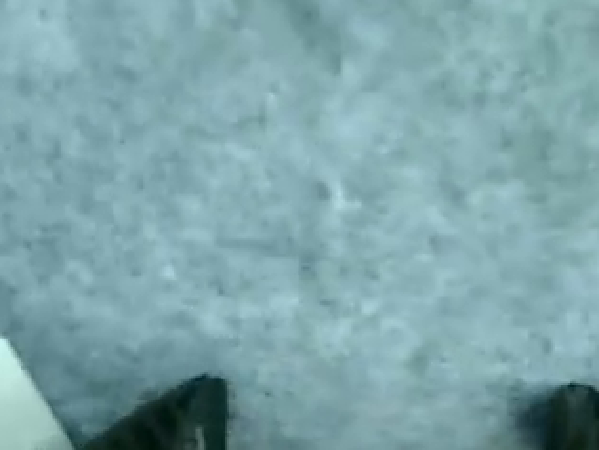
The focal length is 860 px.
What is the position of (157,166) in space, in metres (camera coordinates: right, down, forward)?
(-0.015, -0.006, 0.094)

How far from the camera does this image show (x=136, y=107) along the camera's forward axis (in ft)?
0.298

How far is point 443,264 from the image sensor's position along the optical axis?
0.324ft

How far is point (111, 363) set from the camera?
0.337 ft

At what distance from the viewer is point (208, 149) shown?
0.305 ft

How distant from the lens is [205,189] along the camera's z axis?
95mm

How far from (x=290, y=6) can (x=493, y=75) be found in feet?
0.073

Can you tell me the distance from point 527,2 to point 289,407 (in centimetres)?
5.4

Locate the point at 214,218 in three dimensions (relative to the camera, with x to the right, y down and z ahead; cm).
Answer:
(-0.9, -0.1, 9.6)

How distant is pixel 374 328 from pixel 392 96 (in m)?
0.028

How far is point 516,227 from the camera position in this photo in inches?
3.83

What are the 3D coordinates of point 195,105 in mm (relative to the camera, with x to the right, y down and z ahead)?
(-11, -13, 91)

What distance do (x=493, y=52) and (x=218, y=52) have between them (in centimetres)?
2.8

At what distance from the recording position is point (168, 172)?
0.308 feet

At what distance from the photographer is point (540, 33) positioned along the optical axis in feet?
0.292

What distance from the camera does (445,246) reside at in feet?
0.321

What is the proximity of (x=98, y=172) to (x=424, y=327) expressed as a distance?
4.2 cm

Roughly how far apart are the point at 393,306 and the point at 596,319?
0.079 feet
